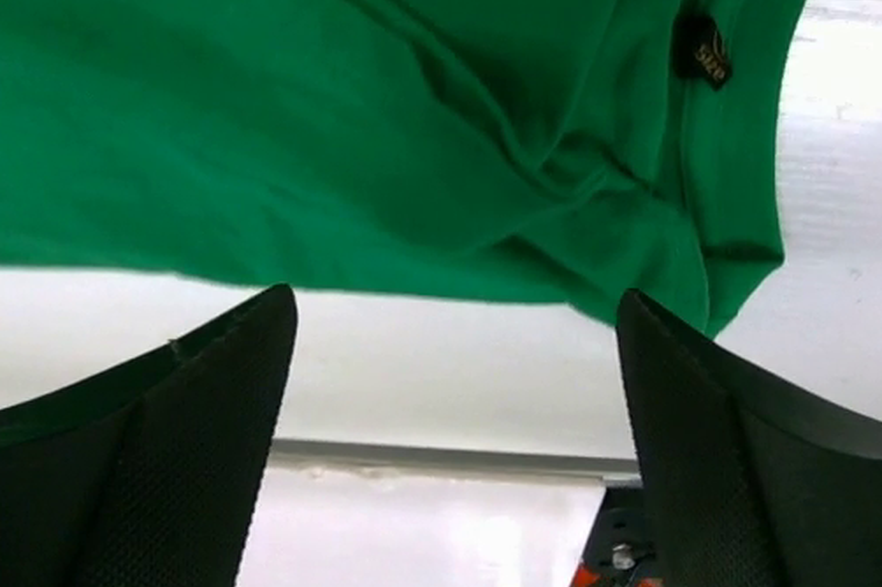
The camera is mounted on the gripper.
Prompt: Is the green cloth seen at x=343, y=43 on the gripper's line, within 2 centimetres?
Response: no

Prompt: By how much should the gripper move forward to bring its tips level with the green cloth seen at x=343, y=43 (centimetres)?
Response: ~5.6 centimetres

